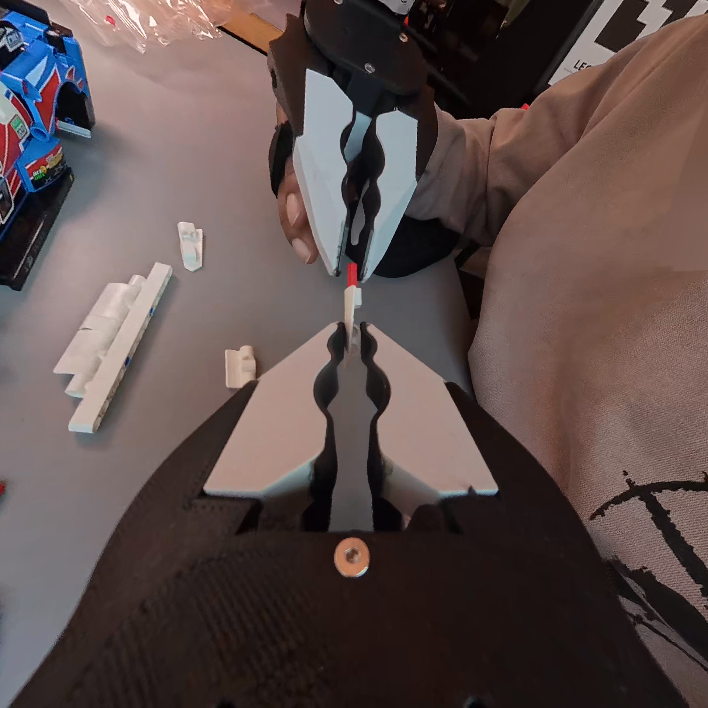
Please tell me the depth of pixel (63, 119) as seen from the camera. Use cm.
20.8 cm

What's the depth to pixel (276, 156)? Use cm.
16.8 cm

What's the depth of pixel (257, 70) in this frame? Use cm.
39.9 cm

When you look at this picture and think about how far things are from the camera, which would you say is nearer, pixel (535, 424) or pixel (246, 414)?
Pixel (246, 414)

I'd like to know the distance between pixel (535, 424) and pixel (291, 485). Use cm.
18.9 cm

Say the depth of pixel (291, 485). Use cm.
6.6 cm

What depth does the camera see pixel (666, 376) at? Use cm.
15.3 cm

